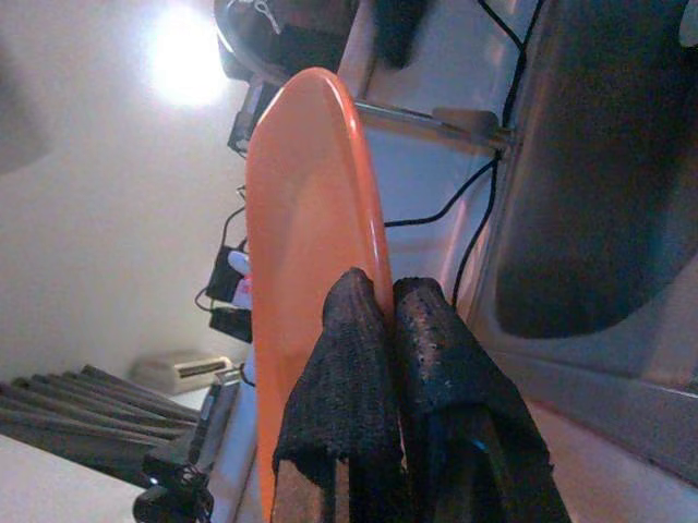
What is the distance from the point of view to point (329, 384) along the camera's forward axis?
2.56 inches

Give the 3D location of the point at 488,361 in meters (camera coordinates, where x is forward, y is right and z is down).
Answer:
(0.068, 0.021, 0.015)

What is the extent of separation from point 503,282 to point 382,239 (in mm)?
366

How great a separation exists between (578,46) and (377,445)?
21.37 inches

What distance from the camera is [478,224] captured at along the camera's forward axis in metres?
0.550

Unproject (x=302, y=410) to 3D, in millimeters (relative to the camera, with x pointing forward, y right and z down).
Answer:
(64, -7, 21)

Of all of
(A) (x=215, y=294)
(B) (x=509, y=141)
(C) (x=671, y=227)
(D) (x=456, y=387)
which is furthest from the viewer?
(A) (x=215, y=294)

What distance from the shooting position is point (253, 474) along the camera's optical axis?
566 mm

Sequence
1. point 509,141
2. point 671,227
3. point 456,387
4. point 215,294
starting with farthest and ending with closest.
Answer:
point 215,294 > point 509,141 > point 671,227 > point 456,387

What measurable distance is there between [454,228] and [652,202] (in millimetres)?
212

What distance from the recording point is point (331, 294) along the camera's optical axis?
93 millimetres

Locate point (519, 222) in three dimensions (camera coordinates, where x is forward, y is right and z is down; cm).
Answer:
(45.9, 17.6, -4.4)

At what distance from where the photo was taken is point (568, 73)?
0.468m

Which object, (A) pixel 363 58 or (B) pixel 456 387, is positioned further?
(A) pixel 363 58

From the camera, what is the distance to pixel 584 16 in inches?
18.43

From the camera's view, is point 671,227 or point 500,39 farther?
point 500,39

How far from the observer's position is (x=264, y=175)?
22.7 cm

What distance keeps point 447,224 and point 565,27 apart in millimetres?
251

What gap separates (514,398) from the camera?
2.52 inches

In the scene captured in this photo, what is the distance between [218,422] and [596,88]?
570 mm

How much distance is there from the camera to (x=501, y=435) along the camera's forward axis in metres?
0.062

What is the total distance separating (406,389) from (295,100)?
0.437 ft

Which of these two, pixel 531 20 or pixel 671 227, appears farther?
pixel 531 20
